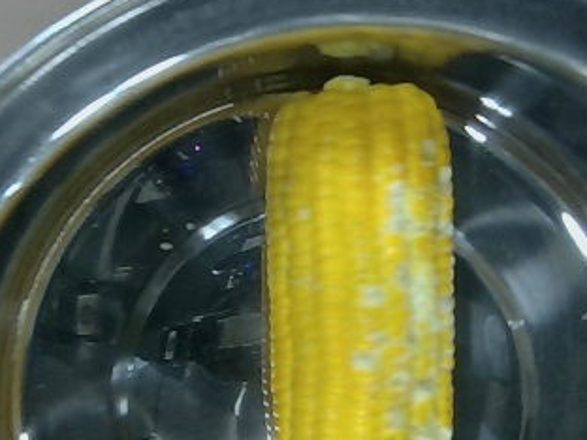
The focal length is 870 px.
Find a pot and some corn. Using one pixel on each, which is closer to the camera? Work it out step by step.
Pot: pixel (42, 346), depth ~ 24.3 cm
Corn: pixel (360, 307), depth ~ 21.1 cm
Depths: 21.1 < 24.3
Closer to the camera: corn
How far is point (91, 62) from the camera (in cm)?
18.4
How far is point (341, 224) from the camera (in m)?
0.210
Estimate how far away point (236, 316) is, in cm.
28.2
